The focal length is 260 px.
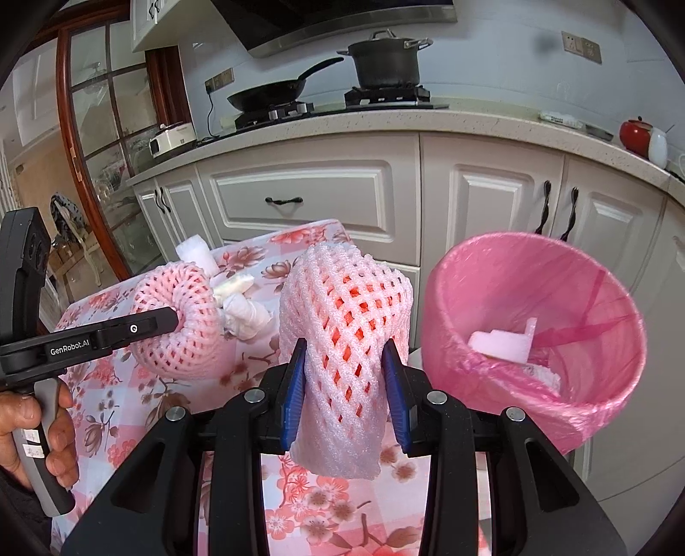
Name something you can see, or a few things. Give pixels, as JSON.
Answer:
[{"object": "pink-lined trash bin", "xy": [590, 406]}]

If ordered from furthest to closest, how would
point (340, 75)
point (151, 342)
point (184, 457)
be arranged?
point (340, 75), point (151, 342), point (184, 457)

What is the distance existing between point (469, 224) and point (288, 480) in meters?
0.54

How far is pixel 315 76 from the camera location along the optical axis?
910 millimetres

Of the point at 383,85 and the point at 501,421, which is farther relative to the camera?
the point at 383,85

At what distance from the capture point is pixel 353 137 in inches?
19.29

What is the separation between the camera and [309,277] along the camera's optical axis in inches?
4.69

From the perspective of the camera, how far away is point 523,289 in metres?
0.30

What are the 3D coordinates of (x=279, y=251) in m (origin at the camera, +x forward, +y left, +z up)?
(0.441, 0.111, 0.053)

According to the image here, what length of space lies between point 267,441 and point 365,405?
4.2 cm

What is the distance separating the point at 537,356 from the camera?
1.025 ft

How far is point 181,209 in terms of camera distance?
0.95 metres

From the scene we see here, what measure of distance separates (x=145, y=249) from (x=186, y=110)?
1.26 metres

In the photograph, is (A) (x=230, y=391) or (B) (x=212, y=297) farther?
(A) (x=230, y=391)

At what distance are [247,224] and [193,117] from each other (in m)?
1.22

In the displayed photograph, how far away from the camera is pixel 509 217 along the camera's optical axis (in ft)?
1.48

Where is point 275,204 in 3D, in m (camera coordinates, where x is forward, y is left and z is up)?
(0.709, 0.195, 0.221)

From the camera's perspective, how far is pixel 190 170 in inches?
30.24
